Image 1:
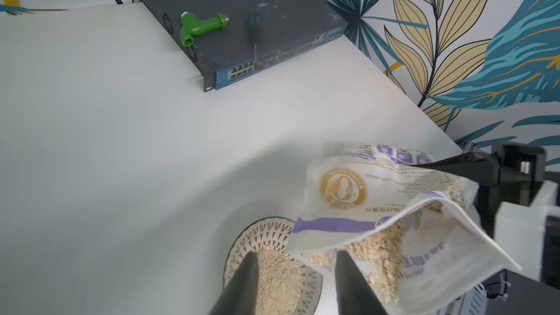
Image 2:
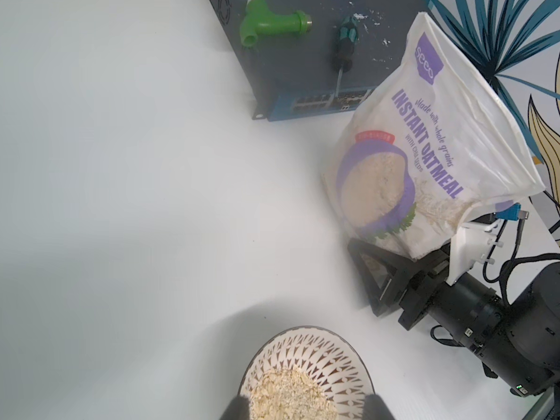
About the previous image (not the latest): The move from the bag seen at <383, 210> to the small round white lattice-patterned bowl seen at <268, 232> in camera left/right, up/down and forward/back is 10.0 centimeters to the left, 6.7 centimeters down and 12.6 centimeters forward.
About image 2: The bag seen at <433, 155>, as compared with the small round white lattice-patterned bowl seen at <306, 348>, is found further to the right in the image.
